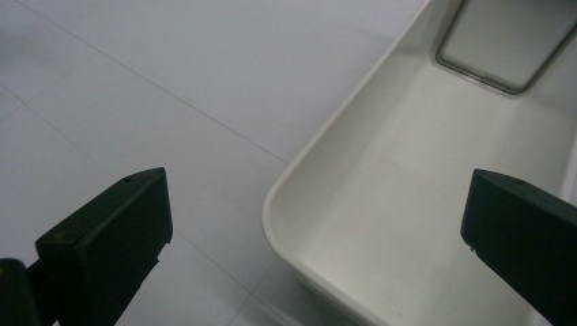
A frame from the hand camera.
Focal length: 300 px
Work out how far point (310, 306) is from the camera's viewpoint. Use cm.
about 18.6 centimetres
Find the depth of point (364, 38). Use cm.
about 31.4 centimetres
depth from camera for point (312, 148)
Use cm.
about 13.1 centimetres
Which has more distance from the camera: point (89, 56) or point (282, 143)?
point (89, 56)
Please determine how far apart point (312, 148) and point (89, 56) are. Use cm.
about 33.2 centimetres
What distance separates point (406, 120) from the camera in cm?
about 24.9 centimetres
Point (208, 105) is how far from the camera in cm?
about 28.0 centimetres
